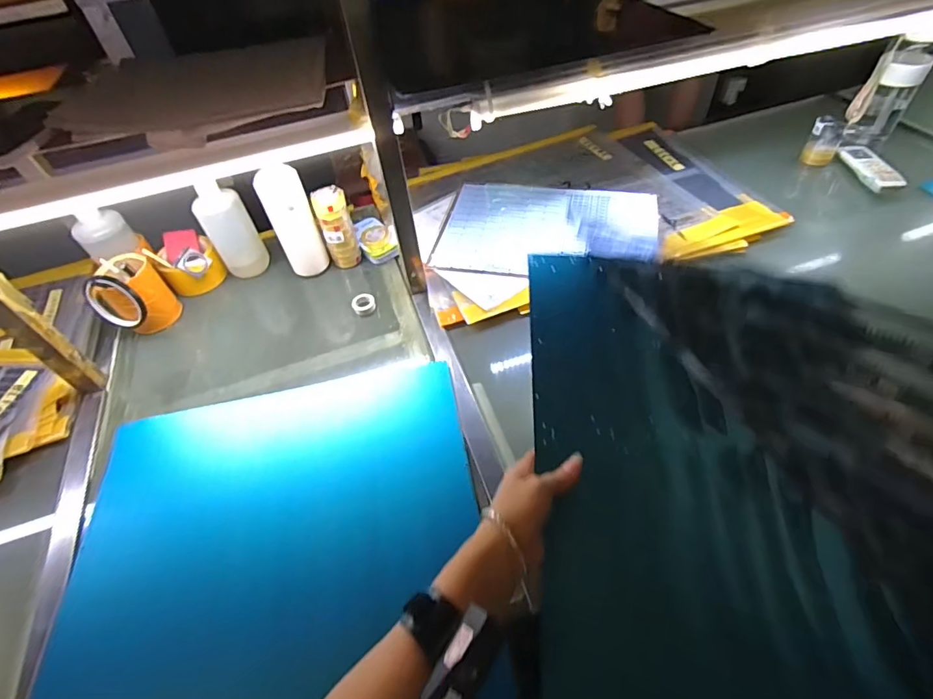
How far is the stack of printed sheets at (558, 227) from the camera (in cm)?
87.1
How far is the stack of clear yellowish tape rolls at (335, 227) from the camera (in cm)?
81.9
